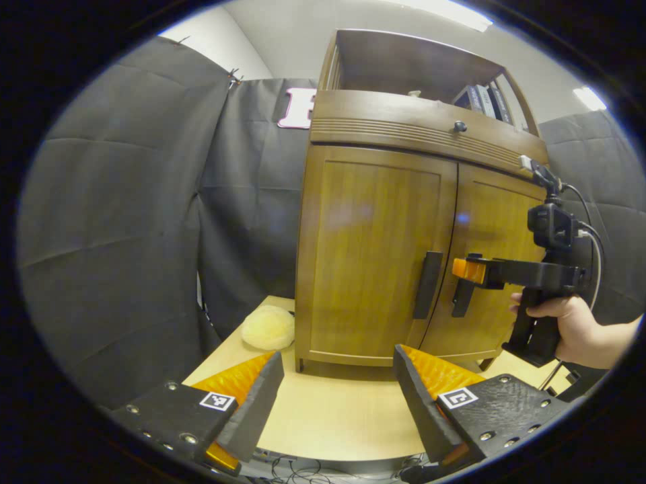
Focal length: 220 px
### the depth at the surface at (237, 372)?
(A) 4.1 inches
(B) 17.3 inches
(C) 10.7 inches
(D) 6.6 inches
(A) 4.1 inches

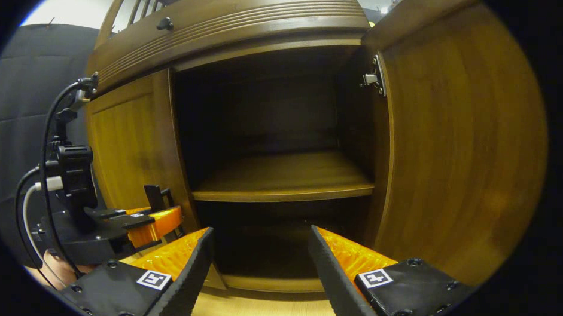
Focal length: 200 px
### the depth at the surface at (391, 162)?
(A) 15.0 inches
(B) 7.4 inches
(B) 7.4 inches

